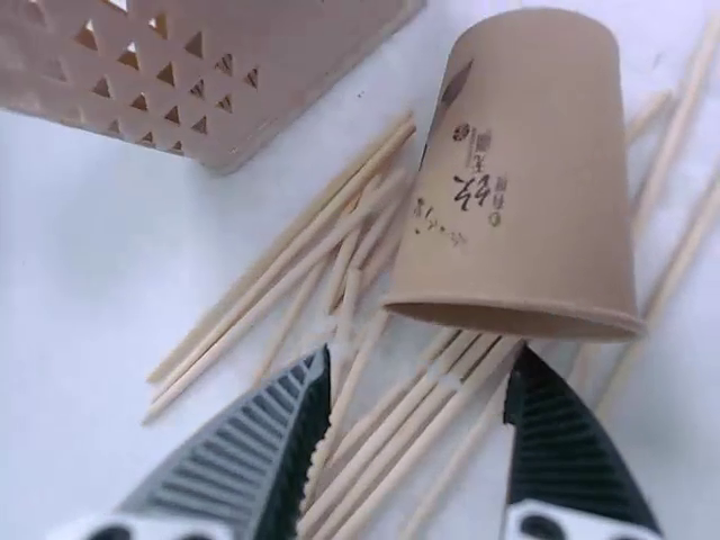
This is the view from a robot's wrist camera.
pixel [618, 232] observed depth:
4.9 in
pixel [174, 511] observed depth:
3.1 in
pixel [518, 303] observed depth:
4.4 in
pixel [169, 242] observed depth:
10.9 in
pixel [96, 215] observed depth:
12.0 in
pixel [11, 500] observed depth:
13.2 in
